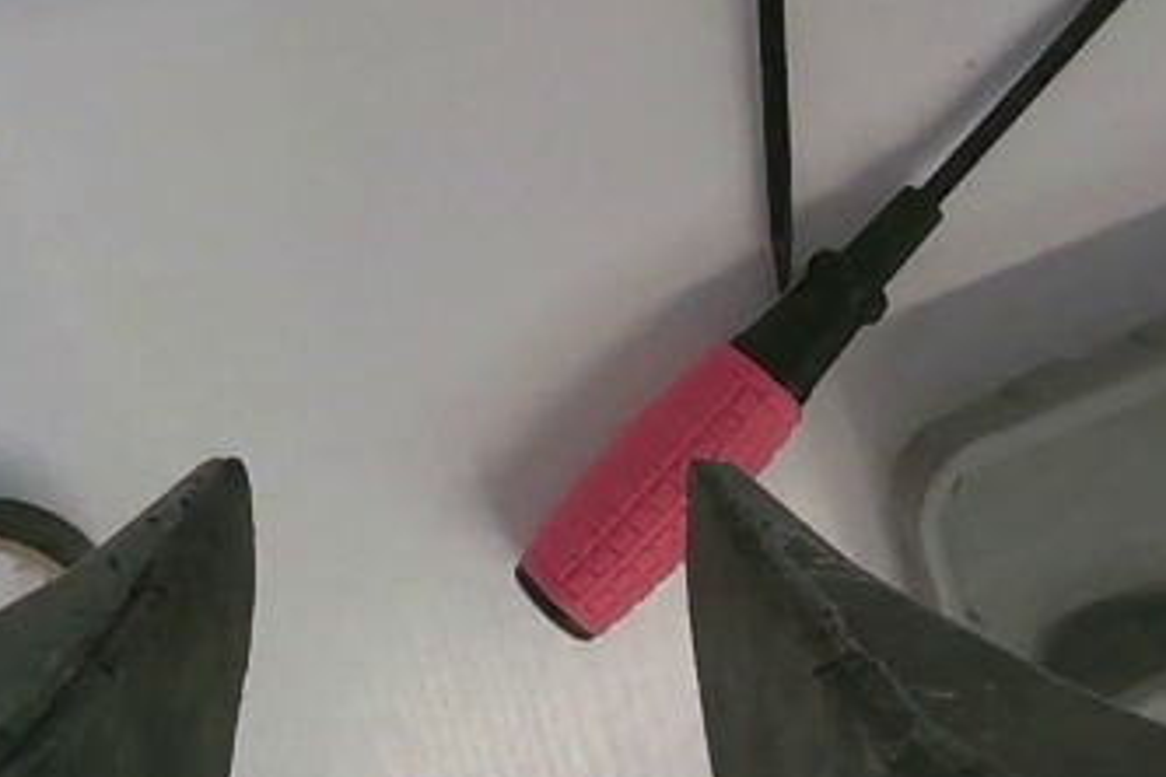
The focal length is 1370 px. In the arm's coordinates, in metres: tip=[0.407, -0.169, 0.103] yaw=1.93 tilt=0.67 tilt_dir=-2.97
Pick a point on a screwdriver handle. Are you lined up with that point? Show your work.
Screwdriver handle: pixel (611, 544)
Going straight down, the gripper lands at: (398, 328)
Error right in the image ≈ 0.033 m
Error up in the image ≈ -0.035 m
Image right, in the arm's axes = (cos(yaw), sin(yaw)) = (cos(1.93), sin(1.93)) = (-0.352, 0.936)
Image up, in the arm's axes = (-sin(yaw), cos(yaw)) = (-0.936, -0.352)
Move = error right × image right + error up × image up = 0.033 × (-0.352, 0.936) + (-0.035) × (-0.936, -0.352) = (0.021, 0.043) m
Goal = tip + move = (0.407, -0.169) + (0.021, 0.043) = (0.428, -0.126) m
Length of the move = √(0.021² + 0.043²) = 0.048 m
Lined up (within 0.02 m)? 0.048 ≥ 0.02, so no
